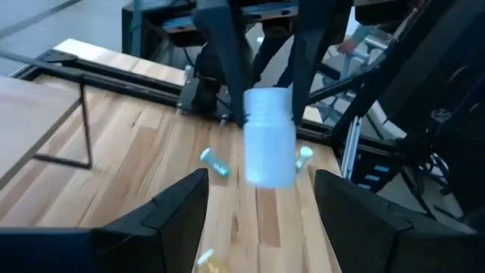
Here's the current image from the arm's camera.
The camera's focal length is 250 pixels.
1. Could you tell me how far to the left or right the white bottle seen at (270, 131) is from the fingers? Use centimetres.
right 0.6 cm
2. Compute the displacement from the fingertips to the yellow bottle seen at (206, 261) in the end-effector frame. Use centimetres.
left 6.4 cm / down 22.4 cm / forward 16.8 cm
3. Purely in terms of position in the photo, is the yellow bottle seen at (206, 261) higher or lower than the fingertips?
lower
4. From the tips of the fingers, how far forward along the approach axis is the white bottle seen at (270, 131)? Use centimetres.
4.6 cm
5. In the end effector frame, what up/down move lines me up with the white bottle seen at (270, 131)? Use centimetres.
up 0.8 cm
